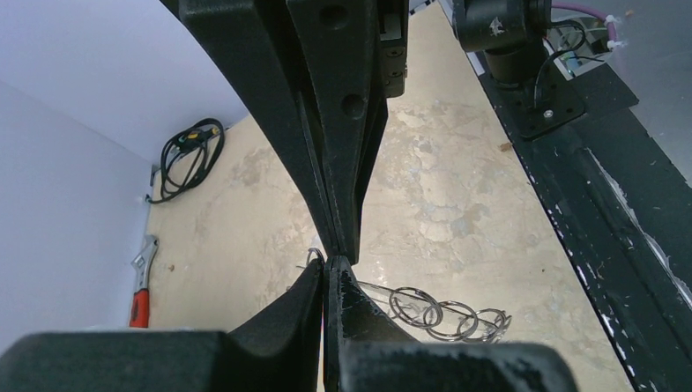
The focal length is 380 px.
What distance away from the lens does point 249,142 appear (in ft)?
2.420

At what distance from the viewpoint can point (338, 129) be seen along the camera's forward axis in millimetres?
128

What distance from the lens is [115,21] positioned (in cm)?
64.8

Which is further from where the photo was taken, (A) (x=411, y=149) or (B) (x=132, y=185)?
(B) (x=132, y=185)

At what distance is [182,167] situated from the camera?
83.0 cm

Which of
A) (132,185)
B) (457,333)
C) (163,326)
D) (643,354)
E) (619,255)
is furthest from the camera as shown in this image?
(132,185)

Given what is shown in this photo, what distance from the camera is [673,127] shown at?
1.153 ft

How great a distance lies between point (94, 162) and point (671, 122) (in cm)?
95.4

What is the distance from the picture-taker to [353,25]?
10.0cm

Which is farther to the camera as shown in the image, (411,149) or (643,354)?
(411,149)

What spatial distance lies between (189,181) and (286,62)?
28.66 inches

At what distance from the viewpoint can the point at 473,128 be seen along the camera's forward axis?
48.0 centimetres

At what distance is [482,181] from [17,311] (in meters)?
0.714

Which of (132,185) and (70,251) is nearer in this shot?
(70,251)

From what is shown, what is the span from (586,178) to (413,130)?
0.225 m

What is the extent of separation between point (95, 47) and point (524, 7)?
70.3 cm

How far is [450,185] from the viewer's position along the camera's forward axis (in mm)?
461

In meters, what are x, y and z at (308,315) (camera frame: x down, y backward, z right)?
(0.029, -0.090, -0.009)

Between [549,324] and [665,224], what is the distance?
0.435 ft

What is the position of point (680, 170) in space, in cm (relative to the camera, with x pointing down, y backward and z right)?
(-2.3, -33.4, 30.2)

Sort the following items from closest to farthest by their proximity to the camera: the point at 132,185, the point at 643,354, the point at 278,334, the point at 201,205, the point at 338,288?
the point at 278,334 < the point at 338,288 < the point at 643,354 < the point at 201,205 < the point at 132,185

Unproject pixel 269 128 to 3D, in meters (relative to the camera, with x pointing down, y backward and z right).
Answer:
(-0.023, -0.129, -0.026)

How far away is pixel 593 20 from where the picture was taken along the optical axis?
44.5cm
